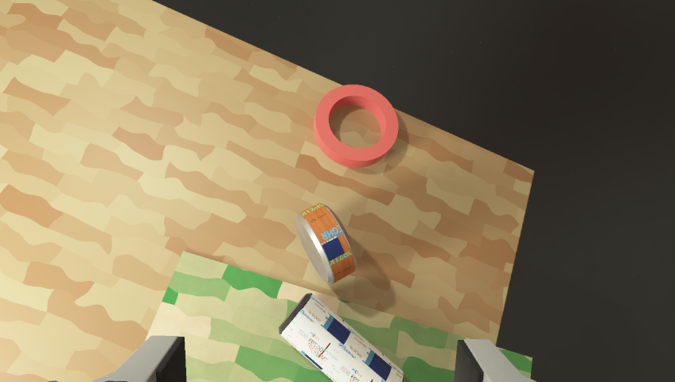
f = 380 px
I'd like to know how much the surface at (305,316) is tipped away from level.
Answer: Around 5°
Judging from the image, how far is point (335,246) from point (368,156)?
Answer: Around 0.148 metres
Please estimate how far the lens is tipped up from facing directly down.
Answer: Around 20°
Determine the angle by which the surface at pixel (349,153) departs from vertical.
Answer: Around 89°
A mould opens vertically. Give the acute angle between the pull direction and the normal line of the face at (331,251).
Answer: Around 20°
